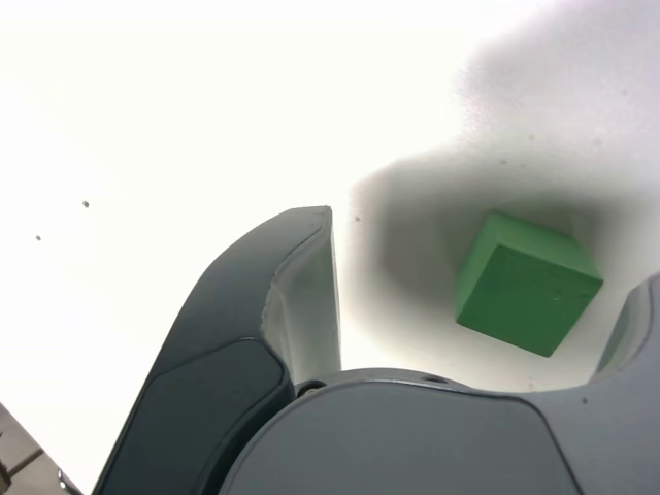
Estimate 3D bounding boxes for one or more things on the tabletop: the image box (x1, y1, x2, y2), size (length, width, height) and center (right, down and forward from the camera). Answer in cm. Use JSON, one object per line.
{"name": "green cube", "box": [457, 213, 602, 357], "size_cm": [4.2, 4.0, 3.9], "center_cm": [8.0, 1.2, 17.2]}

